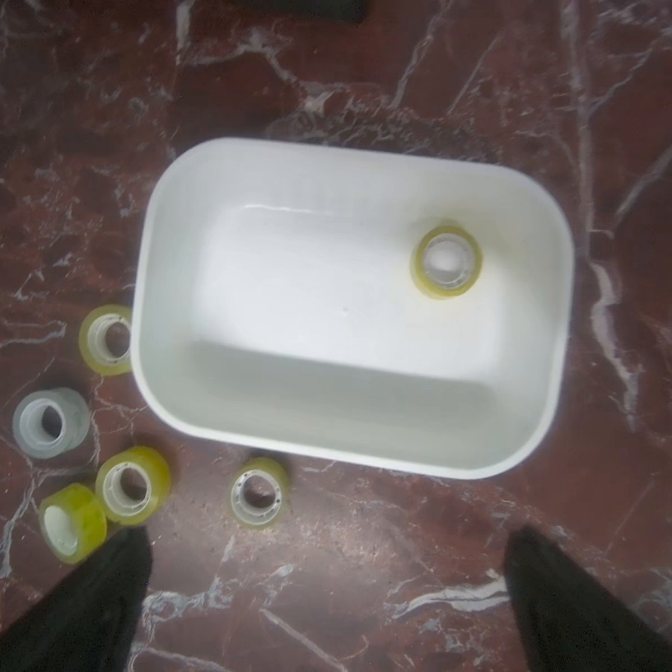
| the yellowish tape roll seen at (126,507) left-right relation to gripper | Left |
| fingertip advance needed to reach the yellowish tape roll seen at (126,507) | 12.9 centimetres |
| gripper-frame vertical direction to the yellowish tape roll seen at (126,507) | Down |
